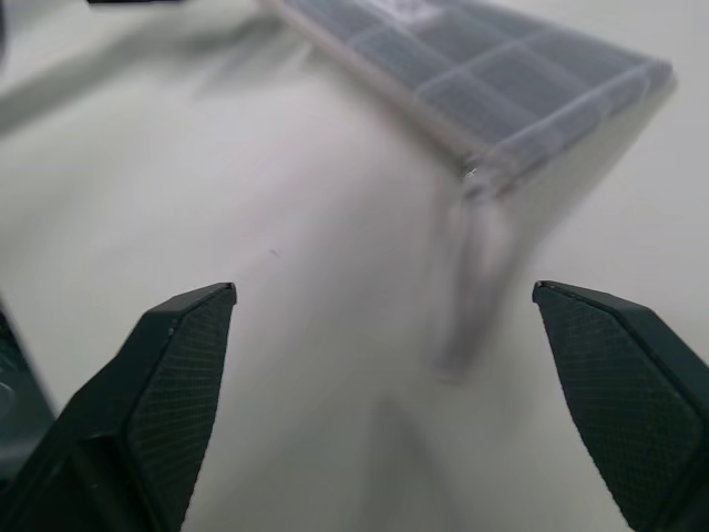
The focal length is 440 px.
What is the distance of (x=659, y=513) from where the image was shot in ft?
0.203

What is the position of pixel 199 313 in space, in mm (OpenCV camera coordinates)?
(-27, 9, 80)

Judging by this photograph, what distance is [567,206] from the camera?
164 millimetres

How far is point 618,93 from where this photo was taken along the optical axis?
0.191 metres

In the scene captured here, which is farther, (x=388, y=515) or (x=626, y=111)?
(x=626, y=111)

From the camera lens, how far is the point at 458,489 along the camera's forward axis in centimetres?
10.7

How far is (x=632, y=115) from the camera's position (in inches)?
7.25

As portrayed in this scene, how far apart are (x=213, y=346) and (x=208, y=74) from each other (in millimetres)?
245

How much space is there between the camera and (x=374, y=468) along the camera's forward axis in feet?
0.384

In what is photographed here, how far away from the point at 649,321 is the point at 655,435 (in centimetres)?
1.7

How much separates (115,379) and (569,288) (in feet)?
0.281

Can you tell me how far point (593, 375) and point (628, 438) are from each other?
0.013 meters

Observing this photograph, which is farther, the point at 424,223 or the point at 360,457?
the point at 424,223

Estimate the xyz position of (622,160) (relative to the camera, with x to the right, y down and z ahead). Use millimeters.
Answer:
(109, -42, 173)

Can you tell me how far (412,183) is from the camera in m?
0.186

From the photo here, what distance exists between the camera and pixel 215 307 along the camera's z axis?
88 mm
